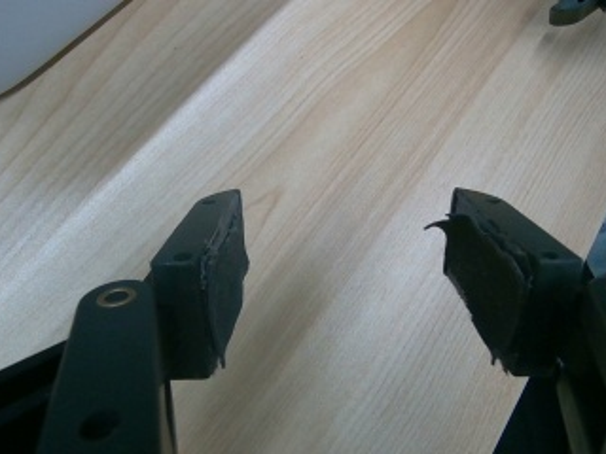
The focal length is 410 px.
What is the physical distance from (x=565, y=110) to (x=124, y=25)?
20.4 centimetres

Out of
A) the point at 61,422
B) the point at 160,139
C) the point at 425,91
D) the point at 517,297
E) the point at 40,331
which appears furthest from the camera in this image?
the point at 425,91

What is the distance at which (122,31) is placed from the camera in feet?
0.54

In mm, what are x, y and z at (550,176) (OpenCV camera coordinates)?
(115, -23, 186)

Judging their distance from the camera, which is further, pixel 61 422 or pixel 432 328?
pixel 432 328

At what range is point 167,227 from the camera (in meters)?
0.15

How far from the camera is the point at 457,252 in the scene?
10.1 centimetres

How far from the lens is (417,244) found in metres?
0.17

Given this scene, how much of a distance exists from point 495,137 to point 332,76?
8.0cm

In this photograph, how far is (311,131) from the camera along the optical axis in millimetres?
169

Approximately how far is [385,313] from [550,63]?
0.509 ft

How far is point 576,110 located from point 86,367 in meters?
0.23

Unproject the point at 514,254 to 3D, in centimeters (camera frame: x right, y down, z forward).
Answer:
(4.1, 0.5, 7.7)

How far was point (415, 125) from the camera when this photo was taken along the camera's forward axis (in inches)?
7.03

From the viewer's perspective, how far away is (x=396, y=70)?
7.22 inches

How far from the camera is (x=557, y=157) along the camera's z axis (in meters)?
0.19

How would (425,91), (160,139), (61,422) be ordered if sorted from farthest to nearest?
(425,91) → (160,139) → (61,422)

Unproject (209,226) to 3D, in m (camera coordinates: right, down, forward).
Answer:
(-0.020, 0.000, 0.091)

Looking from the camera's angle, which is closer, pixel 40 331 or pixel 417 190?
pixel 40 331

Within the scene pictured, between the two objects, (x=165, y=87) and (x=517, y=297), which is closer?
(x=517, y=297)

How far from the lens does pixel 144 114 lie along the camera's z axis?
158mm
